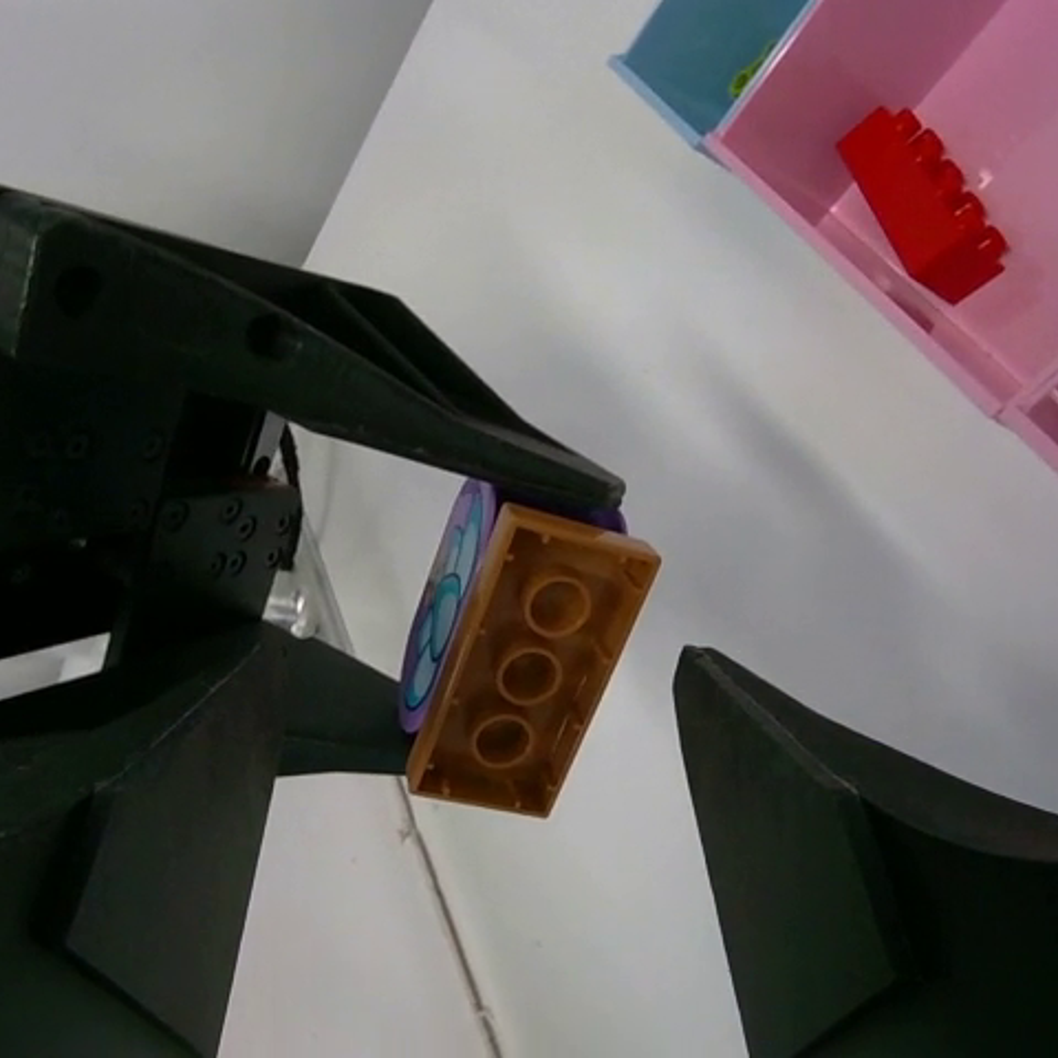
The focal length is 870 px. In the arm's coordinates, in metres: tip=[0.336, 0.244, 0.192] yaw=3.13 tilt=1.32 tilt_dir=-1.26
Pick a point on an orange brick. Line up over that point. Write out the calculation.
Orange brick: pixel (560, 585)
Where the gripper would land: (616, 683)
Gap right in the image ≈ 0.000 m
Gap up in the image ≈ 0.017 m
Image right, in the arm's axes = (cos(yaw), sin(yaw)) = (cos(3.13), sin(3.13)) = (-1.000, 0.012)
Image up, in the arm's axes = (-sin(yaw), cos(yaw)) = (-0.012, -1.000)
Move = gap right × image right + gap up × image up = 0.000 × (-1.000, 0.012) + 0.017 × (-0.012, -1.000) = (0.000, -0.017) m
New position = tip + move = (0.336, 0.244) + (0.000, -0.017) = (0.336, 0.227) m
Length of the move = √(0.000² + (-0.017)²) = 0.017 m
Lined up to begin with (within 0.02 m)? 0.017 < 0.02, so yes
